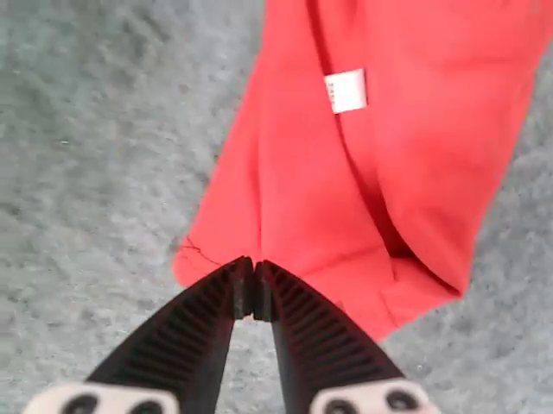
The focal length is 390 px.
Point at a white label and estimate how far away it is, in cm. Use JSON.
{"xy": [346, 90], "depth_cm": 17.0}
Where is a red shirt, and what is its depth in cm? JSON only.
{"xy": [371, 172], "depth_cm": 18.3}
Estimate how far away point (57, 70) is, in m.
0.16
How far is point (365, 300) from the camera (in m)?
0.20
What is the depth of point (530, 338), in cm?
21.3
